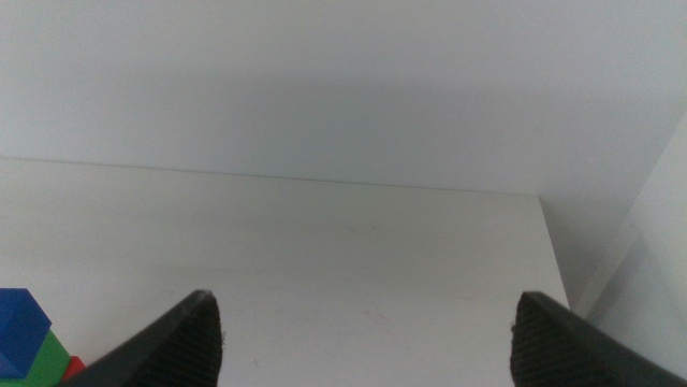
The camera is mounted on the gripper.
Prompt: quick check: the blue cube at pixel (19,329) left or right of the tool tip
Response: Left

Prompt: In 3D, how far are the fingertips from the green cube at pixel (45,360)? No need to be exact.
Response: 42 cm

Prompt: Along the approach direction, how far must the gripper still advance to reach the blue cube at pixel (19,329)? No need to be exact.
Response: 22 cm

